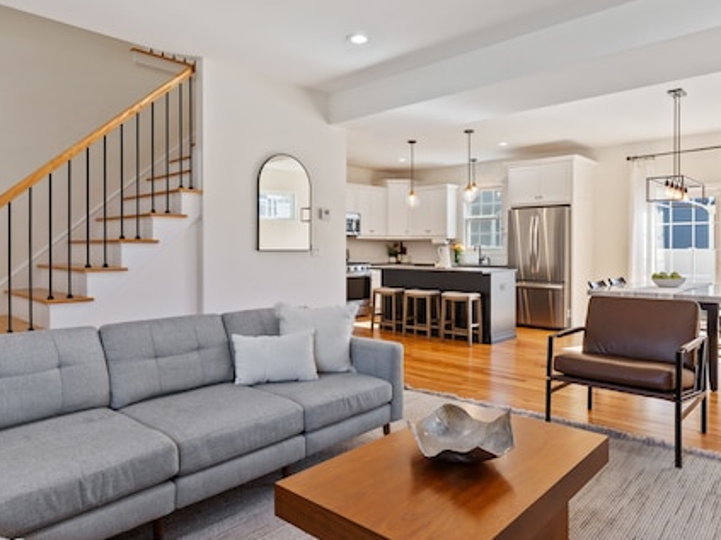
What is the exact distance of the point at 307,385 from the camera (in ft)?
9.64

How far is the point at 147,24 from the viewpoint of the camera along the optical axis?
3.58 m

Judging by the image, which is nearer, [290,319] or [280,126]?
[290,319]

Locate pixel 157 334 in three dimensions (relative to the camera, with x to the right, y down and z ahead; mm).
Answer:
(-1089, 344, 2823)

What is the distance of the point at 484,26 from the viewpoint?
3.52 meters

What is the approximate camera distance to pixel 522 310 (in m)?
7.86

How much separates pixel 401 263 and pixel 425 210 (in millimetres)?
1219

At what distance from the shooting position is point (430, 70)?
13.9 feet

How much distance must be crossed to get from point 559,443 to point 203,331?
197cm

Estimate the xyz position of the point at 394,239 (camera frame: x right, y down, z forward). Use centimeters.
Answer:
(66, -60, 987)

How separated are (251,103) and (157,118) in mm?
1592

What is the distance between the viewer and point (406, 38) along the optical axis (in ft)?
12.3

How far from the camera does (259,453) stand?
8.11 feet

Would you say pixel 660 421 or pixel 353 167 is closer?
pixel 660 421

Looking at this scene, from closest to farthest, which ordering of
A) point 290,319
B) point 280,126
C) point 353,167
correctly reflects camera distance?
point 290,319, point 280,126, point 353,167

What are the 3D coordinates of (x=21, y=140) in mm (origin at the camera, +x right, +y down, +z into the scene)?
(-3099, -1192, 4762)

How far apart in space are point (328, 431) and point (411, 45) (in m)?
2.86

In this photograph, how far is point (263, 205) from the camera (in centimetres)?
472

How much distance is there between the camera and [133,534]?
230 cm

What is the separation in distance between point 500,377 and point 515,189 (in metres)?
4.05

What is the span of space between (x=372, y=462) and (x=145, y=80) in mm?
5103

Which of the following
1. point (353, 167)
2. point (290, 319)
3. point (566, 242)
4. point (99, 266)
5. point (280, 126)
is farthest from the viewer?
point (353, 167)

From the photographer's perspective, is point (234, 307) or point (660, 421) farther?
point (234, 307)
